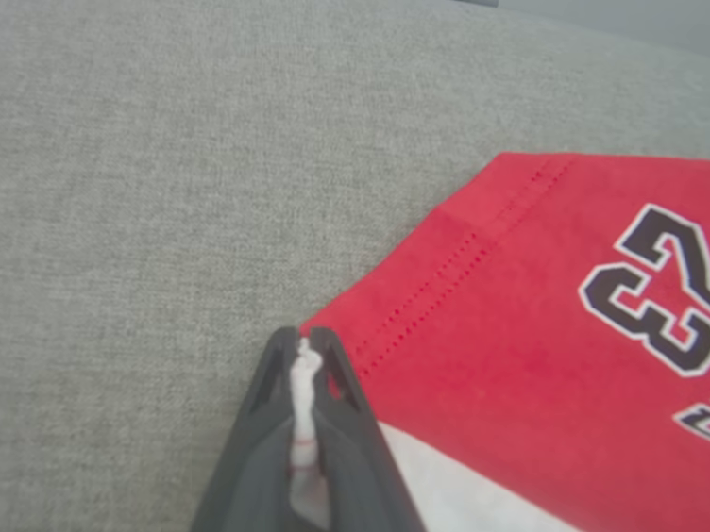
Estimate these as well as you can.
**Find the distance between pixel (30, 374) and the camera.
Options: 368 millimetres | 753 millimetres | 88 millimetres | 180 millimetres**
88 millimetres

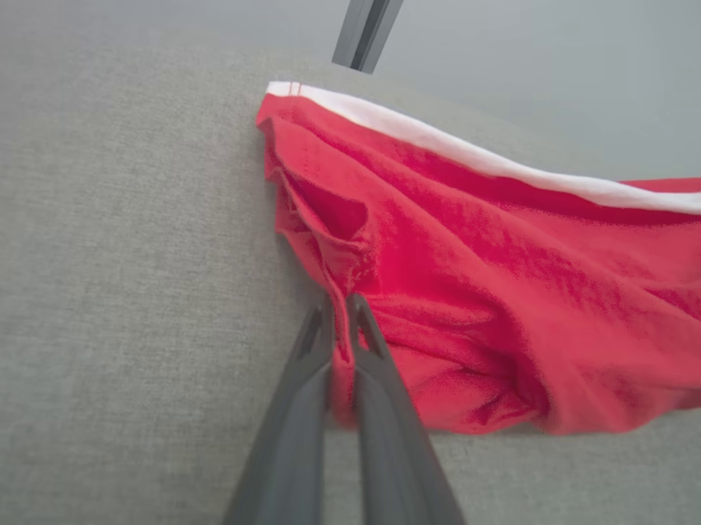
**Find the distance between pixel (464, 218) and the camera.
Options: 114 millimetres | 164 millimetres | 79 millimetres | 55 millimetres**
164 millimetres

